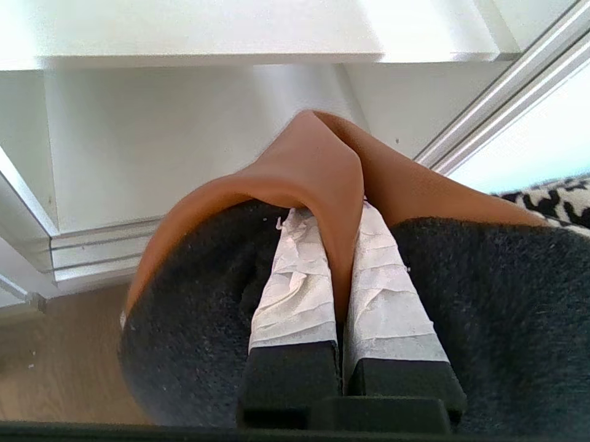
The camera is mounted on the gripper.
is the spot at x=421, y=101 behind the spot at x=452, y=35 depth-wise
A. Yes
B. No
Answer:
A.
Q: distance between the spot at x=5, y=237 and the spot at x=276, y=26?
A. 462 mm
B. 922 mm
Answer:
A.
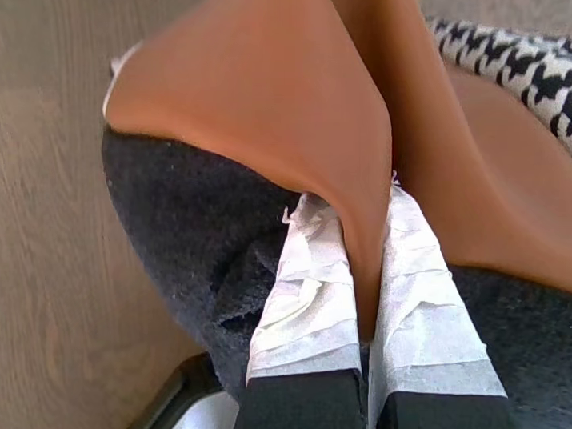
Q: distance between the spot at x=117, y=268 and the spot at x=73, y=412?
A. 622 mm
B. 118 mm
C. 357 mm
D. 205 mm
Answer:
D.
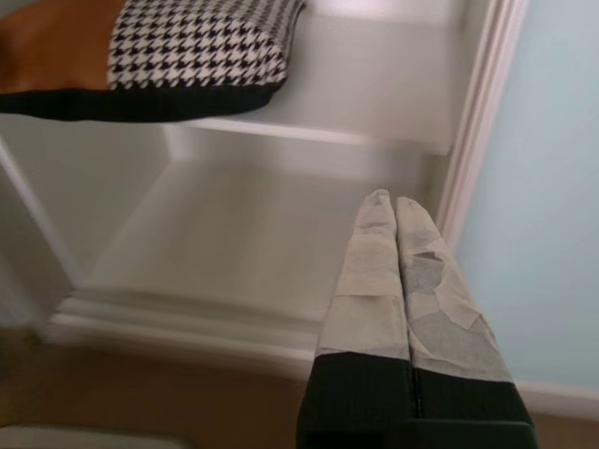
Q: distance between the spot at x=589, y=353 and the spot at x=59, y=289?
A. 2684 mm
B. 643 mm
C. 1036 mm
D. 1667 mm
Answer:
C.
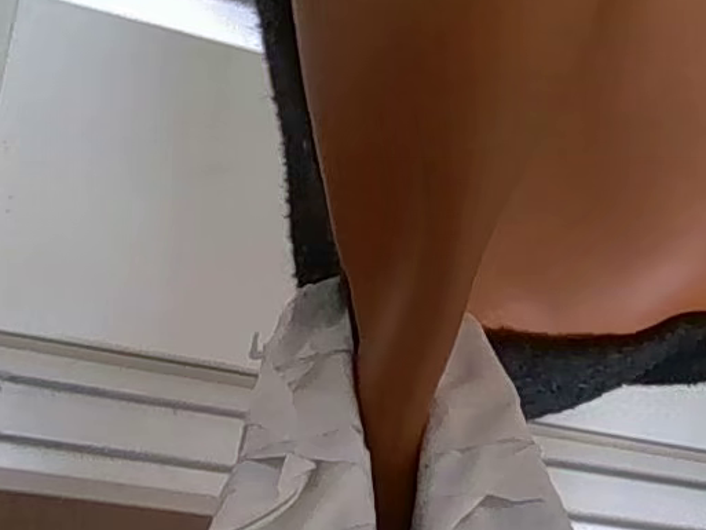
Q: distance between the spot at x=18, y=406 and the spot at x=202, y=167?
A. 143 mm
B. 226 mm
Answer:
B.
